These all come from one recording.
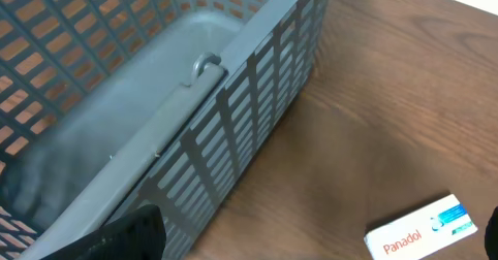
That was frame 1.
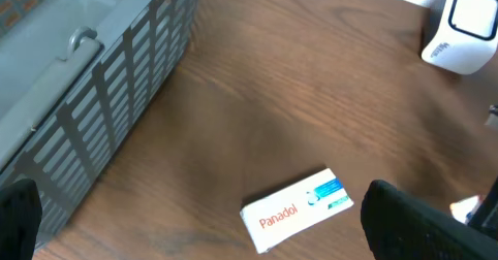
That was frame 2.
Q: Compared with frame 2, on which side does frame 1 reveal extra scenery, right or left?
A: left
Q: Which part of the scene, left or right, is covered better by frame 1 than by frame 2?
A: left
